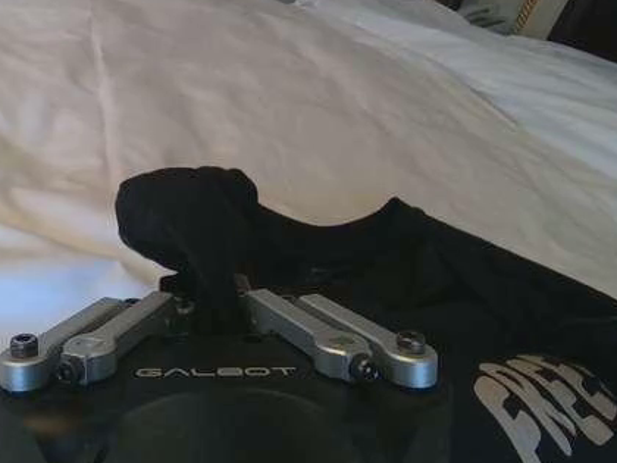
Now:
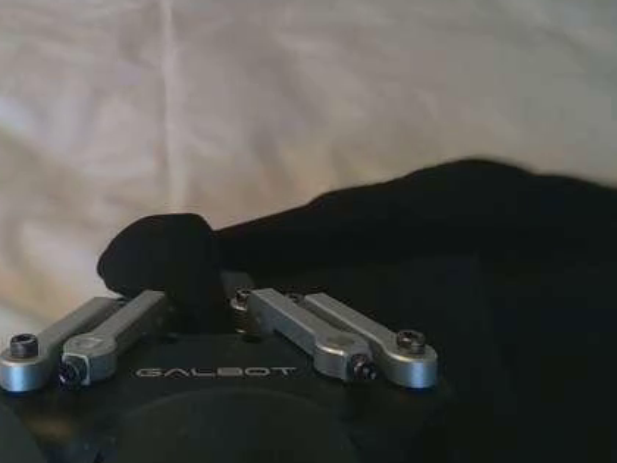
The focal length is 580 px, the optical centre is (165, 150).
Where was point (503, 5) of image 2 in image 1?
[341, 90]
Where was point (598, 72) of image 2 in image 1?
[390, 150]
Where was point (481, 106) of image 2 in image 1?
[314, 159]
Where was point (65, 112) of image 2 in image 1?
[28, 115]
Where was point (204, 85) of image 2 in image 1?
[131, 113]
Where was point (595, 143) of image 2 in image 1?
[378, 194]
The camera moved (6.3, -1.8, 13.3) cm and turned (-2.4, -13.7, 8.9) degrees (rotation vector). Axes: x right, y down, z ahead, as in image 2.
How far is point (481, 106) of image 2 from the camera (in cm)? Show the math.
Match in image 1: (314, 159)
Lens distortion: small
With the camera's turn undone = (314, 159) rotated by (2.4, 13.7, -8.9) degrees = (472, 97)
Parallax in x = 472 − 481 = -9 px, too small to triangulate
Depth ≈ 40.1 cm
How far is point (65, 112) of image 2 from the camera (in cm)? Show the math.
Match in image 1: (28, 115)
Lens distortion: small
With the camera's turn undone = (28, 115) rotated by (2.4, 13.7, -8.9) degrees = (163, 102)
Parallax in x = 163 − 65 = 98 px
Pixels from centre = 163 − 165 = -2 px
Depth = (focal length × move right − pixels from centre × move ahead) / parallax = (580 × 6.3 − (-2) × 13.3) / 98 = (3654 − (-26.6)) / 98 = 3680.6 / 98 = 37.6 cm
